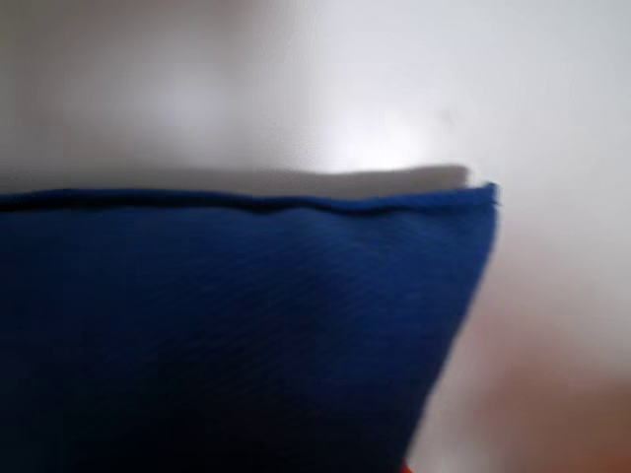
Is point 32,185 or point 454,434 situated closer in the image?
point 32,185

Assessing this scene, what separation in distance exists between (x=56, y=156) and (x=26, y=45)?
0.021 m

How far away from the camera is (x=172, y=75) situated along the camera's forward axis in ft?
0.225

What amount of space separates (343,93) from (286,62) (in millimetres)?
14

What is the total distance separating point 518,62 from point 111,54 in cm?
8.7

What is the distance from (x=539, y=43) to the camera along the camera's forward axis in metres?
0.078

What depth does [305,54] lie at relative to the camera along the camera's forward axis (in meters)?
0.071

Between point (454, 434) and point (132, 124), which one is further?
point (454, 434)

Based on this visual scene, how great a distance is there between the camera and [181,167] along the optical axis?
77 mm

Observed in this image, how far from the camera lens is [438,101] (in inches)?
3.15

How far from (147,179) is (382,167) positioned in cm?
5.5

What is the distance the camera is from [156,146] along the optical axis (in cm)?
7.4

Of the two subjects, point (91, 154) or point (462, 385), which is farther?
point (462, 385)

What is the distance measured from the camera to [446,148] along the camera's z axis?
0.280ft

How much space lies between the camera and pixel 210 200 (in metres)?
0.081

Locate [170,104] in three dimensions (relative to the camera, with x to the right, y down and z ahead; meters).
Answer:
(-0.030, -0.028, 0.071)

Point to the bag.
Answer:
(247, 326)

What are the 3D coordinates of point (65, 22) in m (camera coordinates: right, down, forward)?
(-0.045, -0.040, 0.061)
